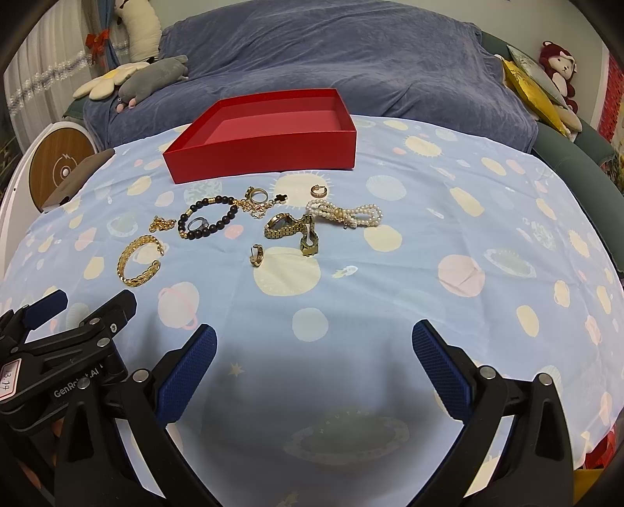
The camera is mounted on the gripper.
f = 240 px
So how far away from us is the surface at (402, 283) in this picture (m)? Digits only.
0.177
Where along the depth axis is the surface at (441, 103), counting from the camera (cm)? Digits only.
67.7
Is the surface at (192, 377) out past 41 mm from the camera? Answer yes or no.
yes
